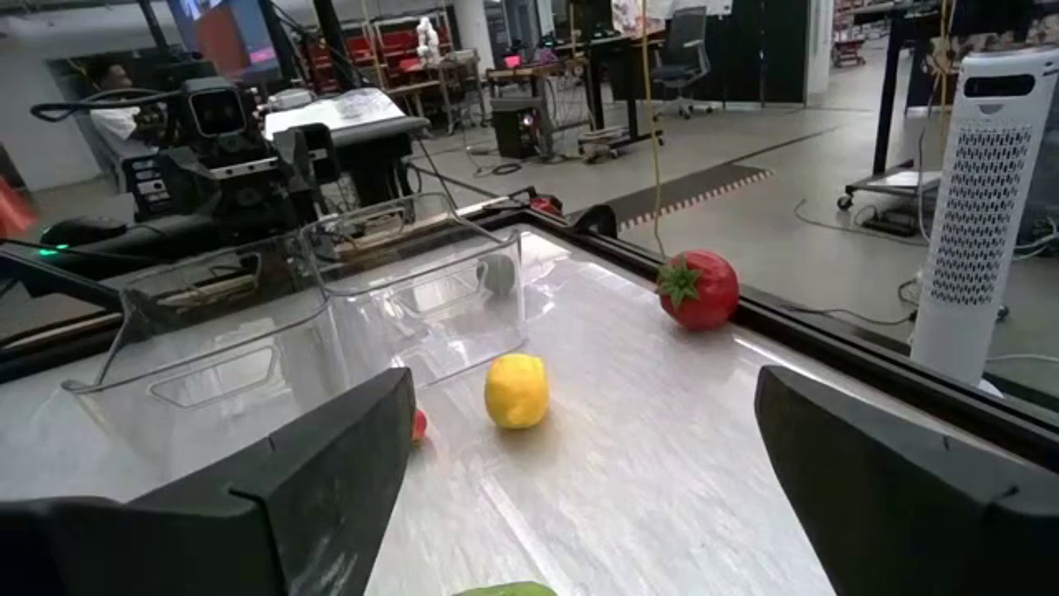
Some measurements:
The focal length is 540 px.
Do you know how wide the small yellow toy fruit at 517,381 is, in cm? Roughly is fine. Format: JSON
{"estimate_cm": 5}
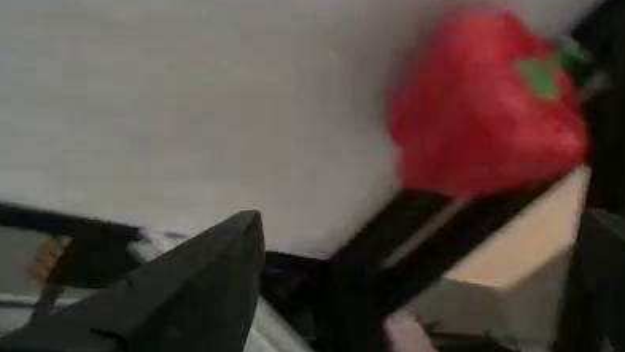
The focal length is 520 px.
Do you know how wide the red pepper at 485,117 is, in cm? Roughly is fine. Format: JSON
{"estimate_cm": 8}
